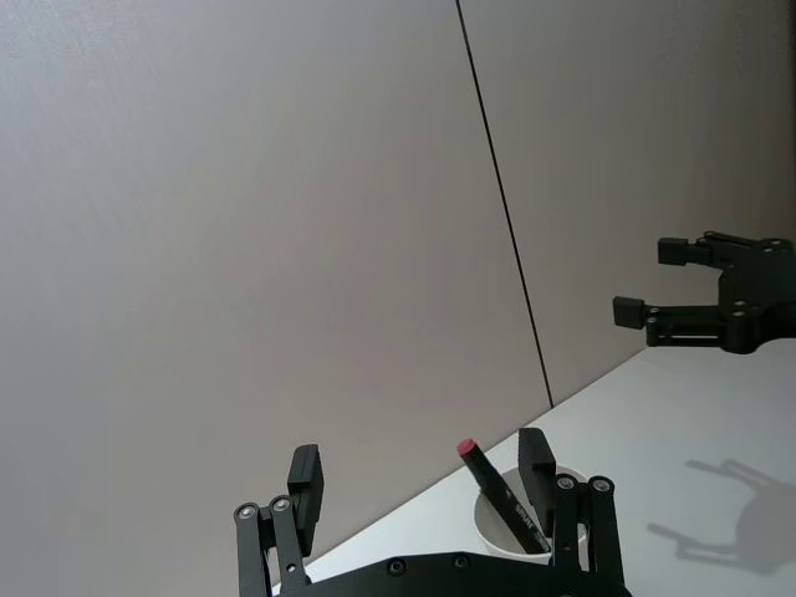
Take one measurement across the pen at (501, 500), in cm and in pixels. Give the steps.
True size: about 9.5 cm
Opposite edges: (460, 442), (540, 553)
Size in pixels = sqrt((540 - 460)^2 + (553 - 442)^2) = 137 px
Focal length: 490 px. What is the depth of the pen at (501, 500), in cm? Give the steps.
Depth = focal length * true size / size in pixels = 490 * 9.5 / 137 = 34.0 cm
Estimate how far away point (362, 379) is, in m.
0.55
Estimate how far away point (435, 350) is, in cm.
58.2
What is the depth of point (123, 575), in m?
0.46
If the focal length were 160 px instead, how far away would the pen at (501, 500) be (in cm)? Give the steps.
Depth = focal length * true size / size in pixels = 160 * 9.5 / 137 = 11.1 cm
